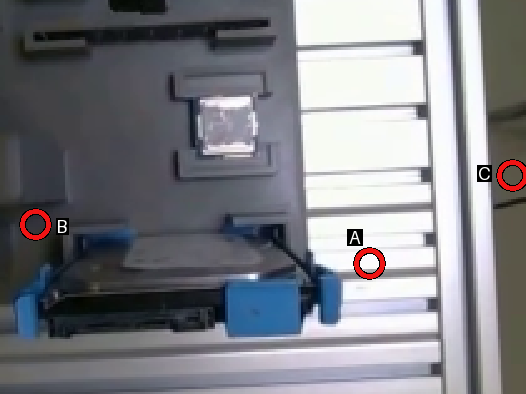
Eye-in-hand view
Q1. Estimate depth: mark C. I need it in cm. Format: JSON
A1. {"estimate_cm": 124.9}

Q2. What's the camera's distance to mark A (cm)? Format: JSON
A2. {"estimate_cm": 39.1}

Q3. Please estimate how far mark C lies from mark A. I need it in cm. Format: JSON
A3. {"estimate_cm": 95.4}

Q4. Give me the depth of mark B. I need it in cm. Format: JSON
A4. {"estimate_cm": 36.0}

